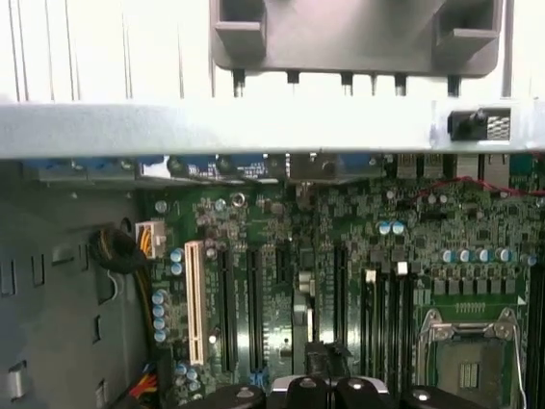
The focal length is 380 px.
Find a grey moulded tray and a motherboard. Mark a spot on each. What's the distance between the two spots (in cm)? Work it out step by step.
Grey moulded tray: at (414, 38), depth ≈ 27.3 cm
Motherboard: at (401, 264), depth ≈ 25.5 cm
Offset in the image plane ≈ 16.4 cm
Depth offset = 27.3 − 25.5 = 1.8 cm
Total distance = √(offset in the image plane² + depth offset²) = √(16.4² + 1.8²) = 16.5 cm
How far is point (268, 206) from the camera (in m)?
0.27
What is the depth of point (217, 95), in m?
0.28
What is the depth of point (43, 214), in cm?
17.0
